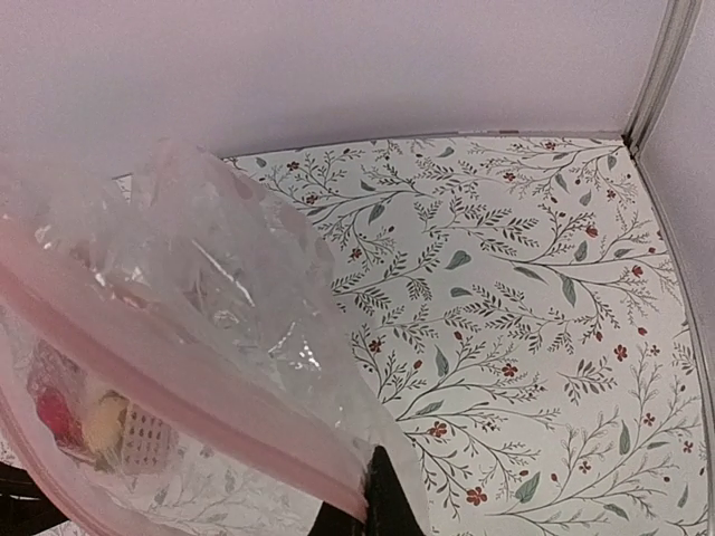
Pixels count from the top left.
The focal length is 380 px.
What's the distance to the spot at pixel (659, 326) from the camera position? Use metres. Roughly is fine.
The spot at pixel (659, 326) sits about 0.33 metres away.
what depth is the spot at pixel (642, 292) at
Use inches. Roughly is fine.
14 inches.
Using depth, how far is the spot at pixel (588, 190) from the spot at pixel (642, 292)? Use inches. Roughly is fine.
~6 inches
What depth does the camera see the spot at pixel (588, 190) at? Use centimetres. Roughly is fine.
Depth: 43 centimetres.
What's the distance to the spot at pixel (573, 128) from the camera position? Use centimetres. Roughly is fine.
Roughly 49 centimetres from the viewpoint.
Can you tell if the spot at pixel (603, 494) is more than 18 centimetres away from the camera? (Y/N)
Y
